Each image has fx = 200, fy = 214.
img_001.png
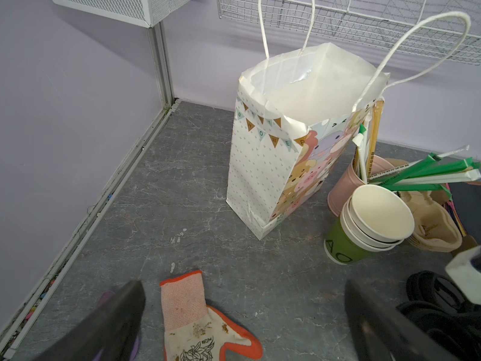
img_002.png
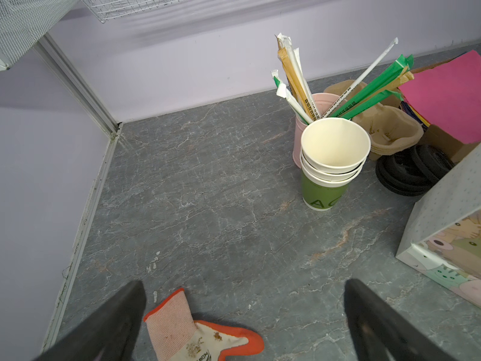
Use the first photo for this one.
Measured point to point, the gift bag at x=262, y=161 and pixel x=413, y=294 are 361 mm apart.
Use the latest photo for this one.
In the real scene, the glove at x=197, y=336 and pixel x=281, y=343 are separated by 119 mm, point to point.
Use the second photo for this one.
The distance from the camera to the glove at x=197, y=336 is 284 mm.
